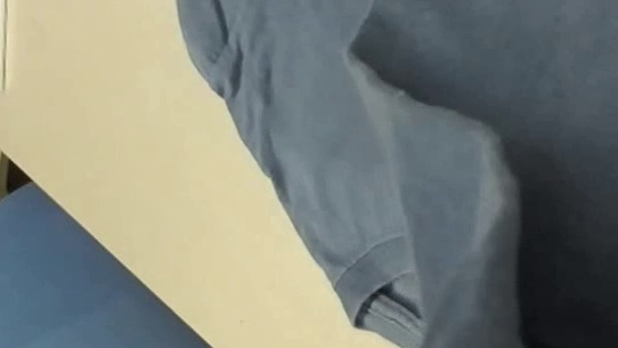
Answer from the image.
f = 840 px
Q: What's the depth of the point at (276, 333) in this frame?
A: 53.0 cm
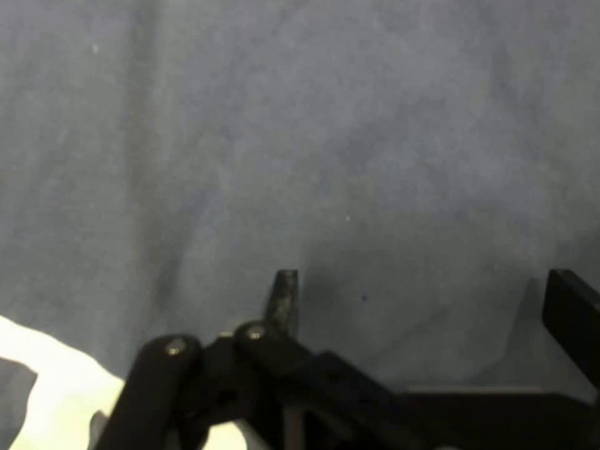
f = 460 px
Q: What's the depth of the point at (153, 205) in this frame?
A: 18.1 cm
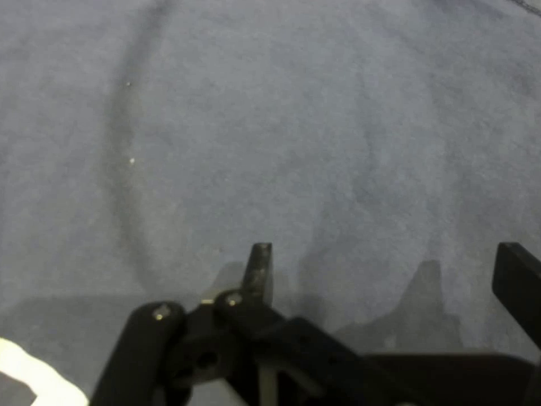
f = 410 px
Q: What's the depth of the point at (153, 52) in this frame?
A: 21.3 cm
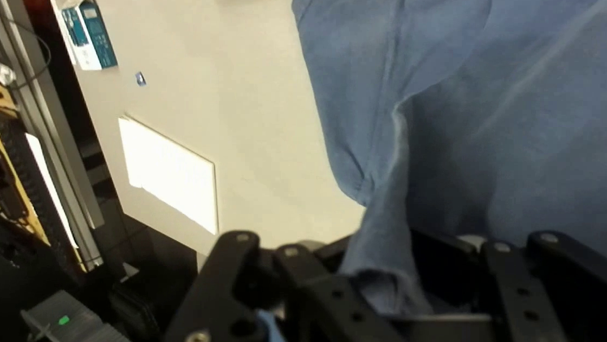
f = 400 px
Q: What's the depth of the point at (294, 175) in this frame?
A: 46.7 cm
